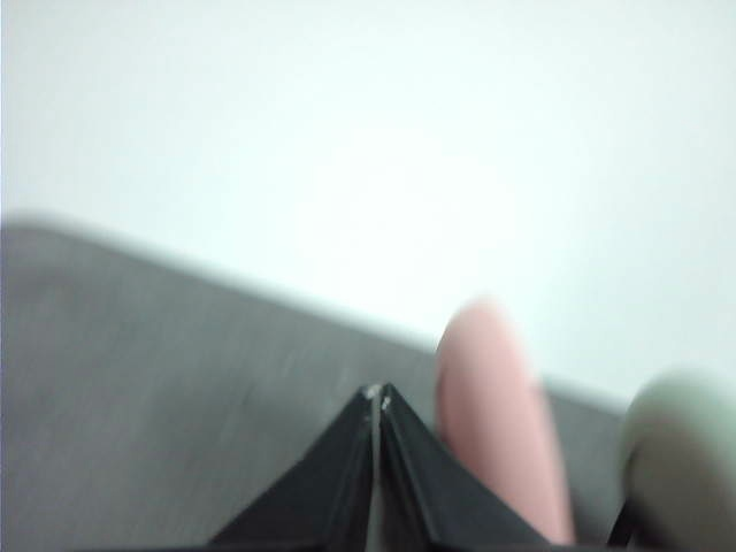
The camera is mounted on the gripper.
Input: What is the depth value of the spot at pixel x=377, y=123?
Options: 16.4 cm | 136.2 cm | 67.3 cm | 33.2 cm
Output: 67.3 cm
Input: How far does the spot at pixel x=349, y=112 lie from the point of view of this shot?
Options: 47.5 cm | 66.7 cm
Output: 66.7 cm
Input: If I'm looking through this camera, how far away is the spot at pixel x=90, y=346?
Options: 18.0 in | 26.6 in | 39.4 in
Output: 18.0 in
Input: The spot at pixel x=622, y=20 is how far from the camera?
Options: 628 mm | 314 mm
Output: 628 mm
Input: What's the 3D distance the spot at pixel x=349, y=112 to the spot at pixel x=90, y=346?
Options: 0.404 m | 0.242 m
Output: 0.404 m
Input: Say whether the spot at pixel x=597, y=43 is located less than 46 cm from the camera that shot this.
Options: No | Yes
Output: No
